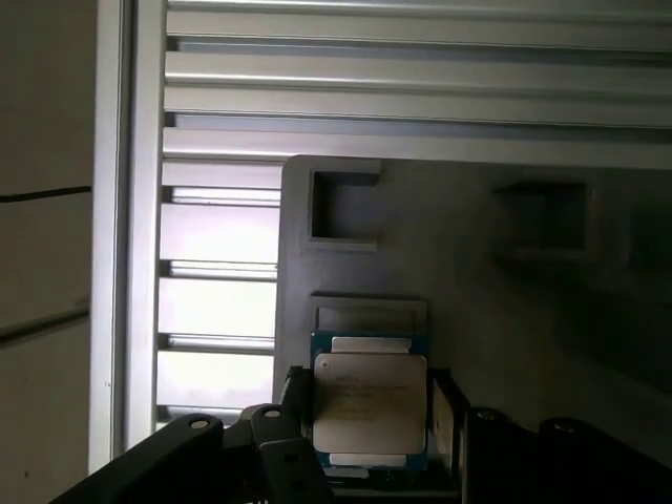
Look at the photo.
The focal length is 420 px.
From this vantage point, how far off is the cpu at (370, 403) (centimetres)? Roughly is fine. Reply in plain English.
Seen from the camera, the cpu at (370, 403) lies at a depth of 15 centimetres.
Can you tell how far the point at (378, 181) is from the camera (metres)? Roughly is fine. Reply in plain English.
Seen from the camera, the point at (378, 181) lies at a depth of 0.21 metres.
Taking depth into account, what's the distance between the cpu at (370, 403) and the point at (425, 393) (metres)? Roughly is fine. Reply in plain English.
The real-world distance between the cpu at (370, 403) and the point at (425, 393) is approximately 0.02 metres.
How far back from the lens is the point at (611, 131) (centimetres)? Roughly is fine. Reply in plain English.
The point at (611, 131) lies at roughly 22 centimetres from the camera.
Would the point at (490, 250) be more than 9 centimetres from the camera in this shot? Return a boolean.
True
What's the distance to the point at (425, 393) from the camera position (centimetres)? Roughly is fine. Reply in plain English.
The point at (425, 393) sits 15 centimetres from the camera.
